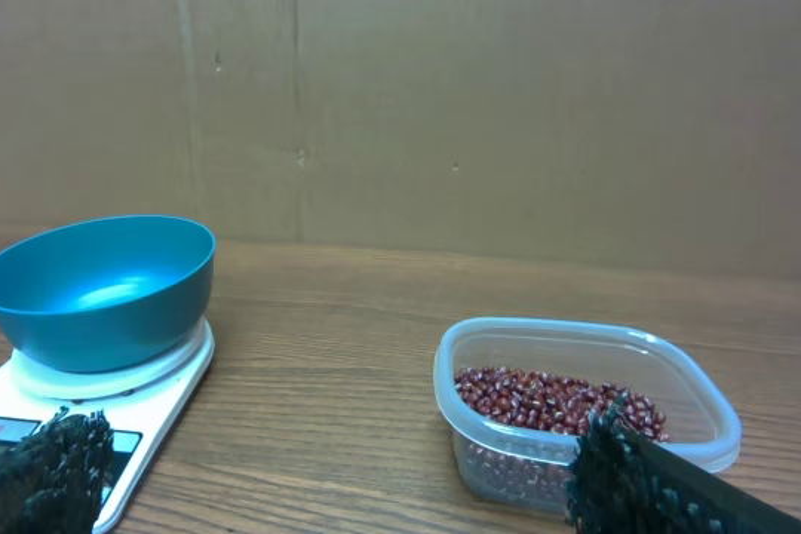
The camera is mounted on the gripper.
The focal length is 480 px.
In the photo, do the fingertips sit to the right or to the left of the scale seen at [0, 413]? Right
From the wrist camera's view, toward which side should the bowl seen at [92, 294] be moved to get in line with the gripper? Right
Would the fingertips undershoot the bowl seen at [92, 294] if the gripper advanced 0.2 meters? Yes
in the picture, is the scale seen at [0, 413] down or up relative to the bowl seen at [92, 294]? Down
